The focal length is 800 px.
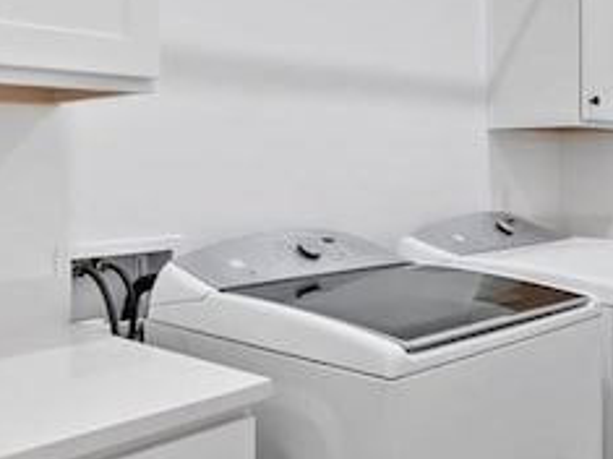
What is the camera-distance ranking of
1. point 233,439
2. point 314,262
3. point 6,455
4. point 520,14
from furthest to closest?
1. point 520,14
2. point 314,262
3. point 233,439
4. point 6,455

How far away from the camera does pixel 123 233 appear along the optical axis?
5.68ft

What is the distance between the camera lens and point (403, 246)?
230 cm

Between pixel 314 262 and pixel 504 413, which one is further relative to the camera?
pixel 314 262

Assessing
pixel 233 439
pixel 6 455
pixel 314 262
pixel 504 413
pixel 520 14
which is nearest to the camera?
pixel 6 455

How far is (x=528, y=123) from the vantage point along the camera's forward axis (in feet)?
8.72

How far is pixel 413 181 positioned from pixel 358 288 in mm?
793

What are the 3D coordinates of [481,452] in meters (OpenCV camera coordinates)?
(0.31, 0.39, 1.43)

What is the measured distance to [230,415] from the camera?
1.24m

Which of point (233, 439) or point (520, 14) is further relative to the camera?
point (520, 14)

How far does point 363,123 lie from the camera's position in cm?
227

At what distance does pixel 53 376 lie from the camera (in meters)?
1.29

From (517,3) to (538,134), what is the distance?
1.91 ft

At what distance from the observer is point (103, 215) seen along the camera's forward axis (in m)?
1.70

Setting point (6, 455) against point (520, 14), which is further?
point (520, 14)

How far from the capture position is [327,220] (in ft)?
7.12

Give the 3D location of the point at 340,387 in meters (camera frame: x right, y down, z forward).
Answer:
(0.06, 0.25, 1.34)

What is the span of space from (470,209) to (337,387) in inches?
57.4

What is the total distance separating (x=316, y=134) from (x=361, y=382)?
96cm

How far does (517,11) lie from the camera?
2632mm

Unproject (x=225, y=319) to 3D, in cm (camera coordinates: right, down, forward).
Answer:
(-15, 17, 155)

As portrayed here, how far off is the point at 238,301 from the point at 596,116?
1600mm

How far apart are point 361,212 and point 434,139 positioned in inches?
16.7
